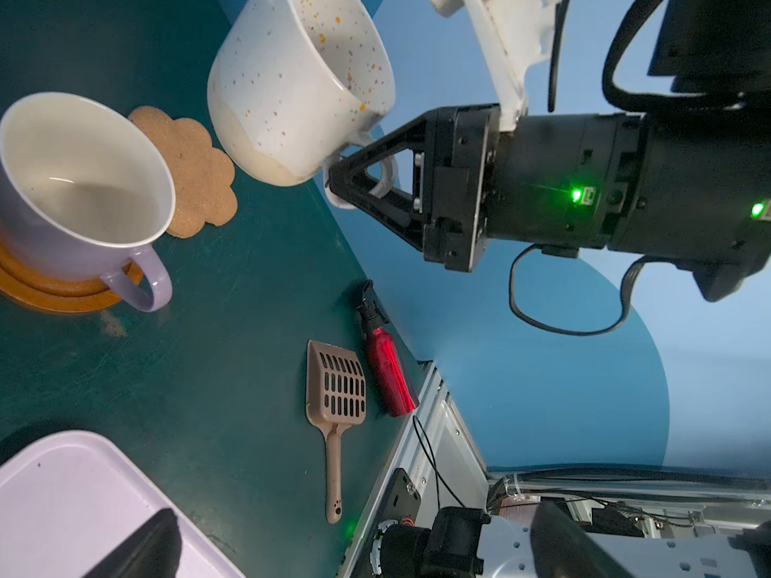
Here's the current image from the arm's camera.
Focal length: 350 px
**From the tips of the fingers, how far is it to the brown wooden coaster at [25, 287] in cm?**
27.3 cm.

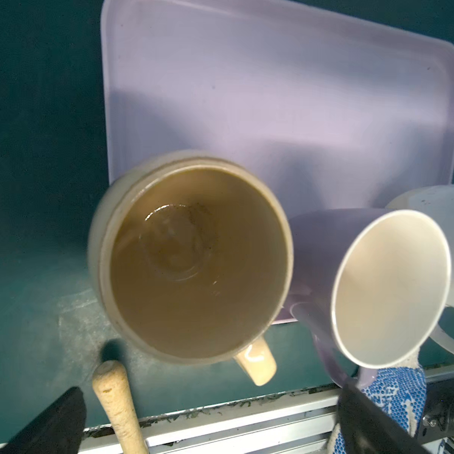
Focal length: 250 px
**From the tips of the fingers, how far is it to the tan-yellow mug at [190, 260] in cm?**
10.4 cm.

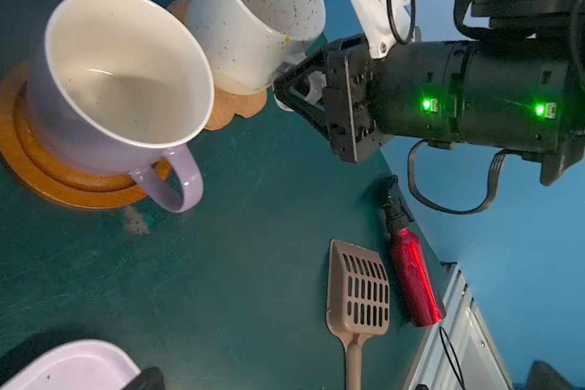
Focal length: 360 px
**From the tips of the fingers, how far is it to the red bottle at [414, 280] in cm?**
38.5 cm.

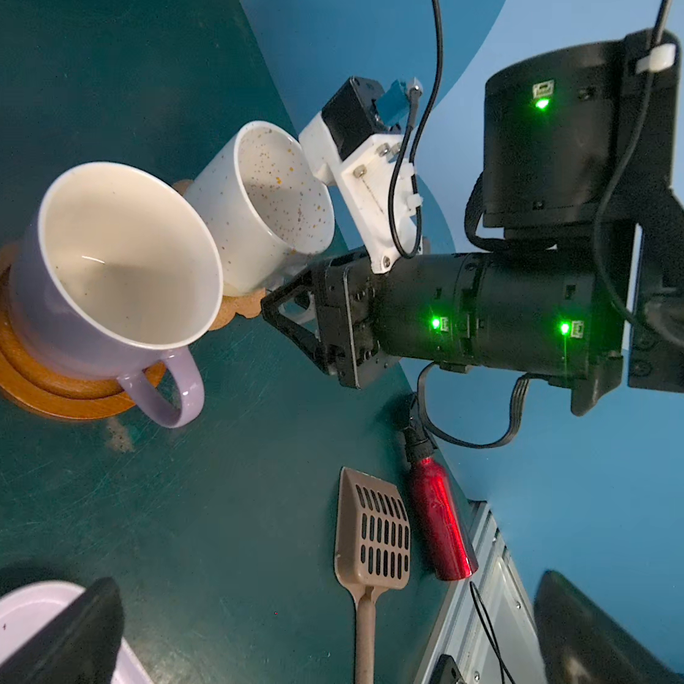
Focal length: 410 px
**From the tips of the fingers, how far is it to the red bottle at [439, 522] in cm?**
37.5 cm.

